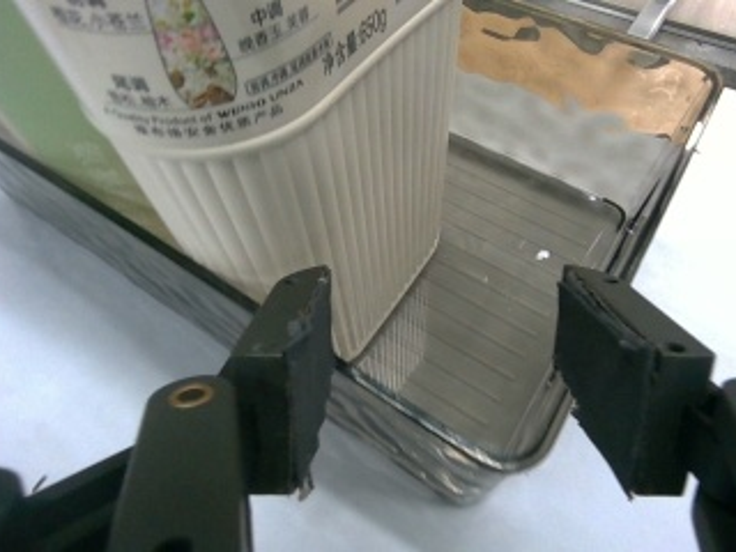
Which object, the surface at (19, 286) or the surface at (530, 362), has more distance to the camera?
The surface at (19, 286).
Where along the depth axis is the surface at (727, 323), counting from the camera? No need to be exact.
About 19 cm.
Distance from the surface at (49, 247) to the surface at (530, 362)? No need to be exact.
About 21 cm.
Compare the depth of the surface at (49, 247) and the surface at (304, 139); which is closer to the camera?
The surface at (304, 139).
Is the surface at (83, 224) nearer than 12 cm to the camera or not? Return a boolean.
False
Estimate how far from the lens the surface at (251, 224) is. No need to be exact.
About 11 cm.
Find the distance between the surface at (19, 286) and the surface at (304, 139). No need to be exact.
About 18 cm.
